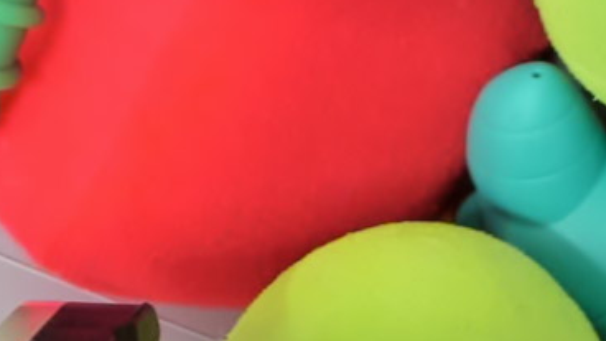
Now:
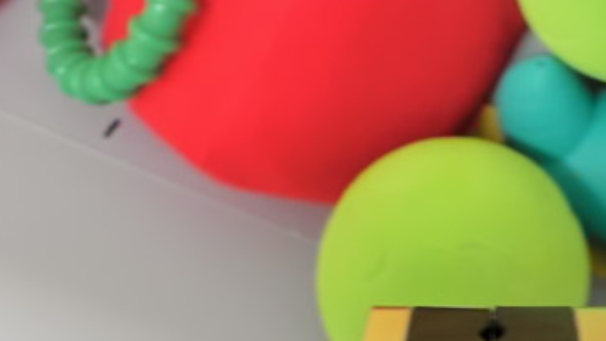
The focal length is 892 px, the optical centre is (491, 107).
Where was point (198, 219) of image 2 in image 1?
hidden
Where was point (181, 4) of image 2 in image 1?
[14, 14]
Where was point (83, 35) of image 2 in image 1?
out of view
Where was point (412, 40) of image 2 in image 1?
[378, 72]
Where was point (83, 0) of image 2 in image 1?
out of view
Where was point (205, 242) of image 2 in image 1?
out of view
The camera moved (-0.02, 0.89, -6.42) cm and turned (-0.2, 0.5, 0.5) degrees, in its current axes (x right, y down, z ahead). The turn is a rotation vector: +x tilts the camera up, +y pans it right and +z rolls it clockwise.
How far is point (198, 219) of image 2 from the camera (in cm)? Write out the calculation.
Same point in image 1: hidden, so can't triangulate
Estimated depth ≈ 20.8 cm
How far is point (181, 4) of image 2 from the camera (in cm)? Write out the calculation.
Same point in image 1: (14, 14)
Lens distortion: too large to triangulate
Estimated depth ≈ 17.7 cm
